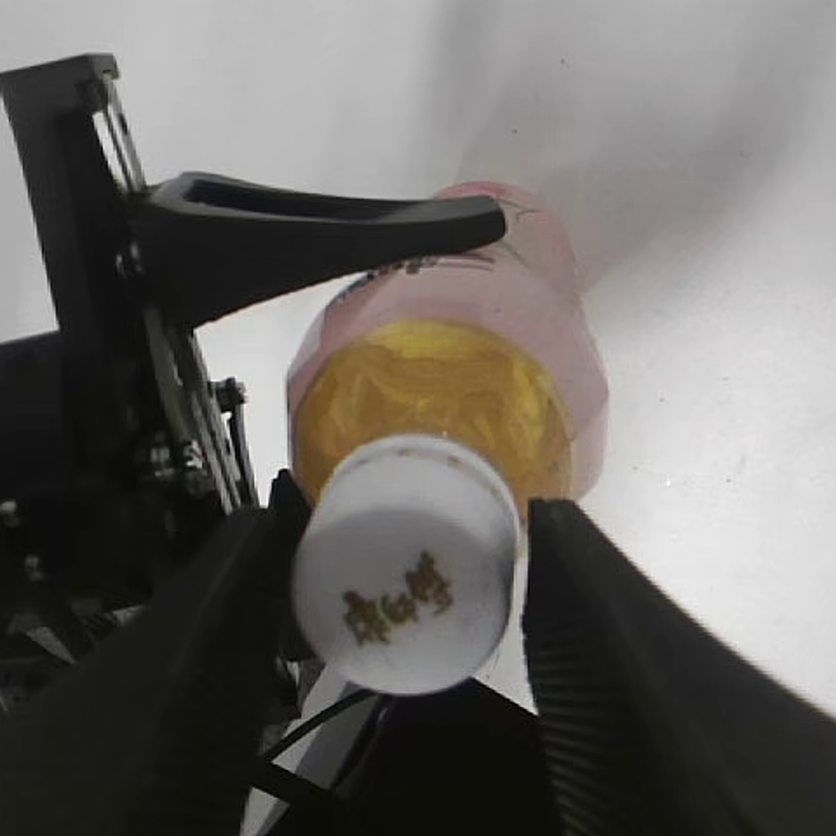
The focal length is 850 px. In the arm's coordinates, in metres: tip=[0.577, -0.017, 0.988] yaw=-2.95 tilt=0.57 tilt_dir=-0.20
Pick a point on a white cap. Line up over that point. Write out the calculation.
White cap: pixel (408, 552)
Spot straight below the gripper: (401, 565)
Offset right in the image ≈ 0.005 m
Offset up in the image ≈ 0.005 m
Image right, in the arm's axes = (cos(yaw), sin(yaw)) = (cos(-2.95), sin(-2.95)) = (-0.982, -0.190)
Image up, in the arm's axes = (-sin(yaw), cos(yaw)) = (0.190, -0.982)
Move = offset right × image right + offset up × image up = 0.005 × (-0.982, -0.190) + 0.005 × (0.190, -0.982) = (-0.004, -0.006) m
Goal = tip + move = (0.577, -0.017) + (-0.004, -0.006) = (0.573, -0.023) m
Length of the move = √((-0.004)² + (-0.006)²) = 0.007 m
Lined up before the move (within 0.02 m)? 0.007 < 0.02, so yes
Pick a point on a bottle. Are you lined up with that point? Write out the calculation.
Bottle: pixel (446, 391)
Spot straight below the gripper: (401, 565)
Offset right in the image ≈ -0.011 m, ignoring height (the point only appears right of the landing spot because of the viewpoint)
Offset up in the image ≈ 0.017 m
Image right, in the arm's axes = (cos(yaw), sin(yaw)) = (cos(-2.95), sin(-2.95)) = (-0.982, -0.190)
Image up, in the arm's axes = (-sin(yaw), cos(yaw)) = (0.190, -0.982)
Move = offset right × image right + offset up × image up = -0.011 × (-0.982, -0.190) + 0.017 × (0.190, -0.982) = (0.014, -0.015) m
Goal = tip + move = (0.577, -0.017) + (0.014, -0.015) = (0.591, -0.032) m
Length of the move = √(0.014² + (-0.015)²) = 0.021 m
Lined up (within 0.02 m)? 0.021 ≥ 0.02, so no
